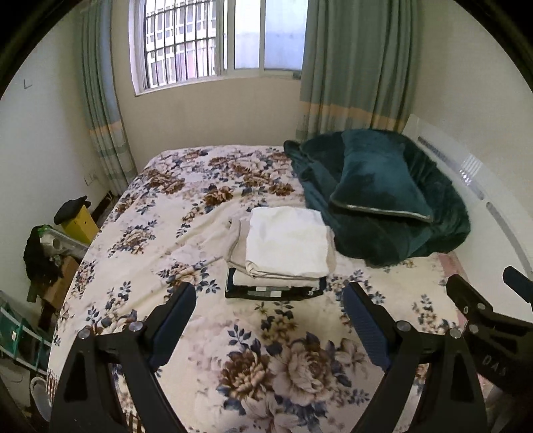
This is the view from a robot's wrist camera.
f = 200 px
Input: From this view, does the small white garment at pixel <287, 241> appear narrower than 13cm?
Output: No
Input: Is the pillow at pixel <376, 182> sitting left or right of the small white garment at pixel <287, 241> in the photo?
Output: right
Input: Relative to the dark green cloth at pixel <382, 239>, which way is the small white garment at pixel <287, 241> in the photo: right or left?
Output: left
